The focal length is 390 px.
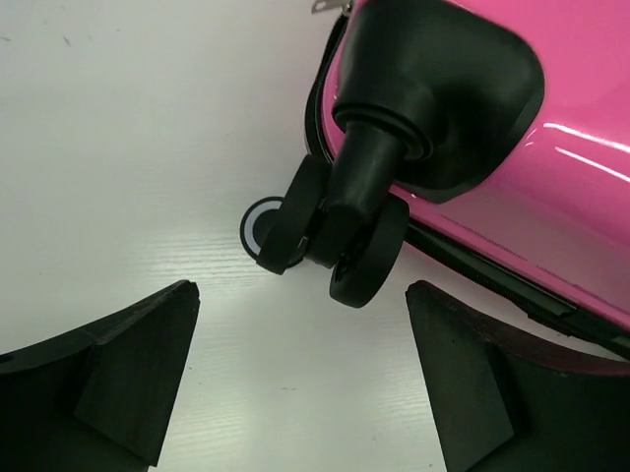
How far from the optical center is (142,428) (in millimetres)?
100

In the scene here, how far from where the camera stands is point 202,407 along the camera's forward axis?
12.42 inches

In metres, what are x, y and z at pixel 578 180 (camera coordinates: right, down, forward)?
(0.093, -0.020, 0.131)

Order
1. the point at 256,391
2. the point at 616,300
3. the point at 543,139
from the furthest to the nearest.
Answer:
the point at 256,391 > the point at 616,300 > the point at 543,139

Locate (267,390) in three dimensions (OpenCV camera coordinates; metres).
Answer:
(-0.040, 0.129, 0.322)

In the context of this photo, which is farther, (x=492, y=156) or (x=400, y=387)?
(x=400, y=387)

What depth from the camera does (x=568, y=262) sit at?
0.577 ft

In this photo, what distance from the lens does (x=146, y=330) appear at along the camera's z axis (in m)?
0.10

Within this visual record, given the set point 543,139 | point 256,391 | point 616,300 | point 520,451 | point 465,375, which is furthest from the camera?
point 256,391

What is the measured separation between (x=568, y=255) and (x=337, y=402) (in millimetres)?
227

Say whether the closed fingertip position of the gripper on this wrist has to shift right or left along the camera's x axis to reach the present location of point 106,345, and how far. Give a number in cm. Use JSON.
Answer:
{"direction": "left", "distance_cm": 4.0}

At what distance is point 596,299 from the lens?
20.0cm

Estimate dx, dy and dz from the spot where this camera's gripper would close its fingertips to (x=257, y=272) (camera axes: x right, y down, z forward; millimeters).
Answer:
(-44, 13, 184)

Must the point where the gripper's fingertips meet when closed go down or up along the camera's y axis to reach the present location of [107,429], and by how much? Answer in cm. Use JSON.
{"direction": "down", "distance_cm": 2.6}

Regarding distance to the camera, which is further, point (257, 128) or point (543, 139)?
point (257, 128)

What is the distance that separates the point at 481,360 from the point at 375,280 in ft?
0.23

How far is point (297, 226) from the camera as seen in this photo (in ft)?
0.50

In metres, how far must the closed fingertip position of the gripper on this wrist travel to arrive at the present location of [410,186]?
0.07

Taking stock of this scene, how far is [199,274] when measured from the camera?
32.9 cm

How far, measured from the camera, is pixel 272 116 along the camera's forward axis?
0.35 metres

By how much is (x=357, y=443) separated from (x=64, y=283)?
284 millimetres

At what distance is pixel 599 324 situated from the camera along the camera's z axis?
0.21 m

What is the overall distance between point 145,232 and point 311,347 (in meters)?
0.18

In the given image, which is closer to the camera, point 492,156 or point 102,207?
point 492,156

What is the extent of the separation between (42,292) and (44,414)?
309 mm

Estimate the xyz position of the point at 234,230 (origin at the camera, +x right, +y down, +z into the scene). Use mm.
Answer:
(-70, -8, 337)

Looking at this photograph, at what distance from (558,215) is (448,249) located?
73 millimetres
